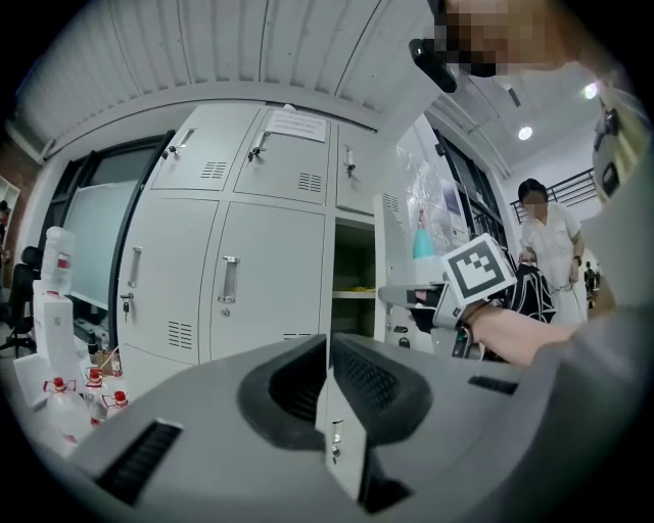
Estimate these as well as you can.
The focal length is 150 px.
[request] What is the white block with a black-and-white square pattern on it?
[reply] A fiducial marker cube
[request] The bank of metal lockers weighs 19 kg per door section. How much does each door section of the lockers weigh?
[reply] 19 kg
[request] Work out whether pixel x=450, y=193 or the open locker @ x=354, y=275 is the more distant one.
[reply] I think pixel x=450, y=193.
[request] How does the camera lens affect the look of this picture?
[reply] It gives a wide fisheye view, with curved lines and dark corners.
[request] Could you work out the distance between the open locker @ x=354, y=275 and pixel x=302, y=170?
[reply] Estimated: 61 centimetres.
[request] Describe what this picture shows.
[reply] A fisheye view from a gripper shows a bank of pale metal lockers with one door open, a hand wearing a device with a patterned marker, and a person in white in the background.
